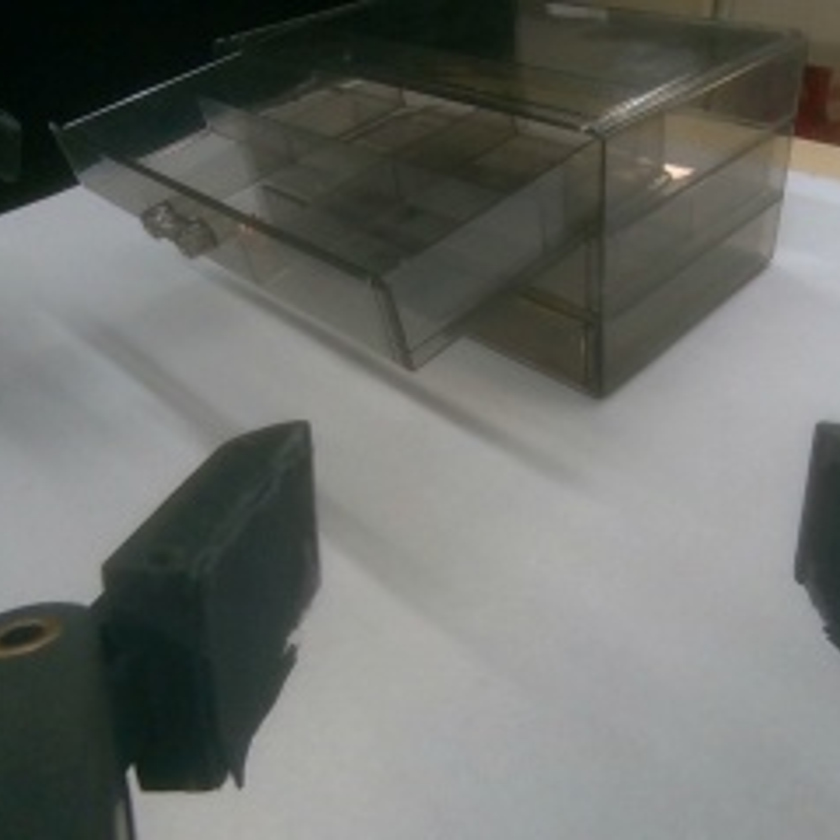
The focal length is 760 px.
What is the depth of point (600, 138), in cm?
23.2
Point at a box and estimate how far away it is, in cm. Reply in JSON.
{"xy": [484, 169], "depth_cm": 27.4}
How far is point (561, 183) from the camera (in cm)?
23.5
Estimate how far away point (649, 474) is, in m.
0.267
